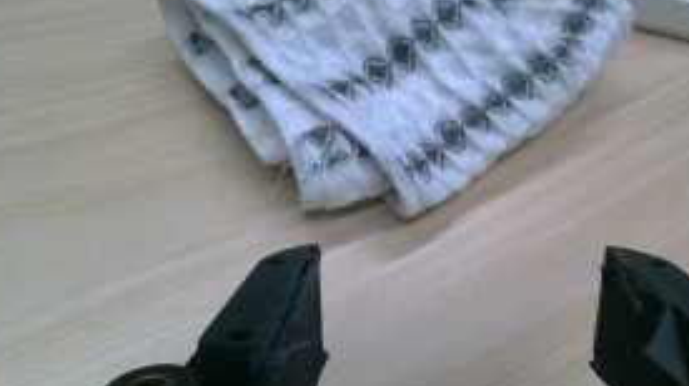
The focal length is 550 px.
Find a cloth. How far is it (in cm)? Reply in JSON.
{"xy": [387, 66], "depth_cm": 17.3}
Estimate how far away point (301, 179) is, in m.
0.149
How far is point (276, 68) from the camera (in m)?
0.159
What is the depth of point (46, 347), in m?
0.133
